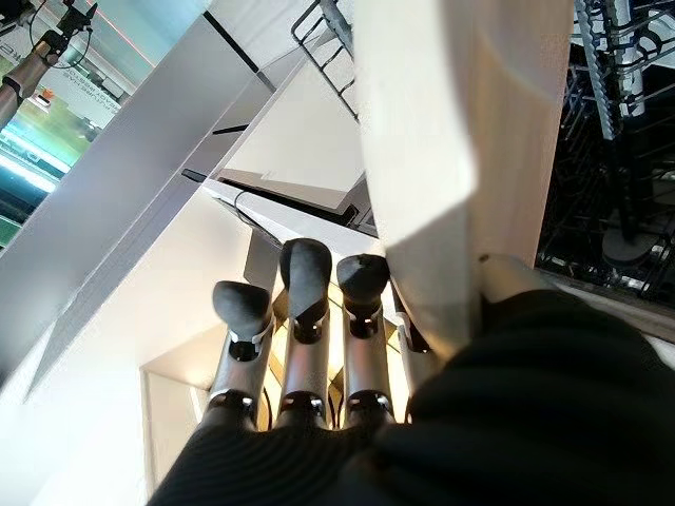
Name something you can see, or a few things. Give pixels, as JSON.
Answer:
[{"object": "plate", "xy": [465, 137]}, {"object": "rack wires", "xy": [621, 104]}]

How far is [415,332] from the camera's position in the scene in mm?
96

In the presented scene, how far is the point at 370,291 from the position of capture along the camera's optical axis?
0.098 meters

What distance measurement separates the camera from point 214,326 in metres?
1.212

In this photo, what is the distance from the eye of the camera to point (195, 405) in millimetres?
1143

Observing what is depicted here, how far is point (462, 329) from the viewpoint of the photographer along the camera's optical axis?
0.261ft

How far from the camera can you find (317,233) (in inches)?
17.96

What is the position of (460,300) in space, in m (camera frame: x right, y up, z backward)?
(0.032, -0.011, -0.080)

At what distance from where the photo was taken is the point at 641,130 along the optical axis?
0.977ft

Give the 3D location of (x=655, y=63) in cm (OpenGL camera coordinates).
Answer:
(27.4, 16.2, -26.8)

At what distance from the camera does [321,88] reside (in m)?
0.815
